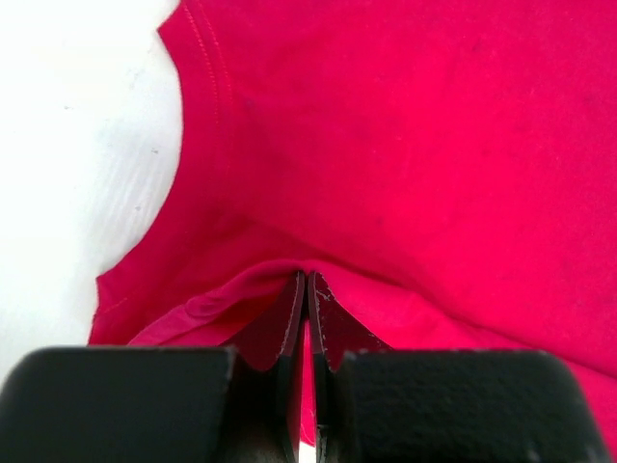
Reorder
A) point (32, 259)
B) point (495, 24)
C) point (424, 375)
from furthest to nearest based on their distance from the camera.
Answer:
point (495, 24)
point (32, 259)
point (424, 375)

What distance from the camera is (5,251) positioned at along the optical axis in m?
0.20

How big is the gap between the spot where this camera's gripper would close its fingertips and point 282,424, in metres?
0.09

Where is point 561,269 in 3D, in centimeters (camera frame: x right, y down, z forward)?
(16.7, 2.1, 24.9)

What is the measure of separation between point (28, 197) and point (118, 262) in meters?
0.06

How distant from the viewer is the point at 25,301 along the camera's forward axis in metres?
0.20

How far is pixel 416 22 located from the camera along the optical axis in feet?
0.74

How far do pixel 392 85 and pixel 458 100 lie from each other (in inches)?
1.70

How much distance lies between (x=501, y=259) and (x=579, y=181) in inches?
2.99

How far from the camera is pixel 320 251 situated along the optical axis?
22.4 centimetres

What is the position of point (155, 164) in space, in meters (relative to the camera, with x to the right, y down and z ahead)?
(-0.086, -0.040, 0.207)

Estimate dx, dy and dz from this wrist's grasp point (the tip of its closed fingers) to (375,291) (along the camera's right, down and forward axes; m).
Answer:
(0.041, 0.016, 0.080)

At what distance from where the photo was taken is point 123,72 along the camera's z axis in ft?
0.67

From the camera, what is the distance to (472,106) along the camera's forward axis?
0.23 m

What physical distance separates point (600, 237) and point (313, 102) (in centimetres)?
21.1

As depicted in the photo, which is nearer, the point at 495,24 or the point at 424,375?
the point at 424,375

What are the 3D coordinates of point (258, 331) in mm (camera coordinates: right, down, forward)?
(-12, 22, 88)

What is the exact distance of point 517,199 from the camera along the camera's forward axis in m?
0.24

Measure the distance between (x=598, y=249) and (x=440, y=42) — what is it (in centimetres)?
17.3

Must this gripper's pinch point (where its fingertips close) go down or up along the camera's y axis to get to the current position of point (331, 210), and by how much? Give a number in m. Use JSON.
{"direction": "up", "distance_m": 0.033}

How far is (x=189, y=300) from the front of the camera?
209mm

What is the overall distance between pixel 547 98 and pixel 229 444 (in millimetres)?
280

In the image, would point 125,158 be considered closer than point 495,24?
Yes

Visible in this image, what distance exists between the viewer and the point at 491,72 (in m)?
0.23

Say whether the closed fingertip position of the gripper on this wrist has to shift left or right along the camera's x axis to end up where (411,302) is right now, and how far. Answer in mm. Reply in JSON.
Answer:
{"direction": "right", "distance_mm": 63}

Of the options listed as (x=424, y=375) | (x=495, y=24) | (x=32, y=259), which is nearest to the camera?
(x=424, y=375)
